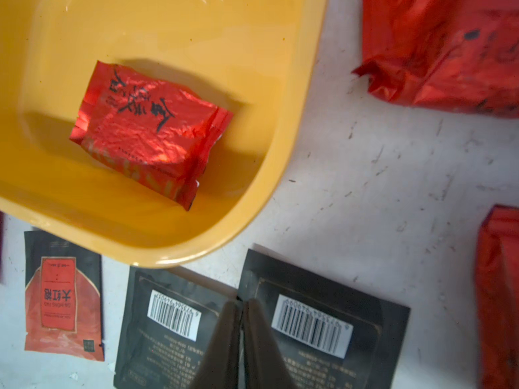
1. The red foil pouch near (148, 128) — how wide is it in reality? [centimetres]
I'd say 5.3 cm.
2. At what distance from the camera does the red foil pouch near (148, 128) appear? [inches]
Roughly 4.6 in.
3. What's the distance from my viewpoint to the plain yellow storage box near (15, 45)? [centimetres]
It's roughly 17.3 cm from the lens.
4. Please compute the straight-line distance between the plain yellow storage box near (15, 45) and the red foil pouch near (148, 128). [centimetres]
Close to 15.5 cm.
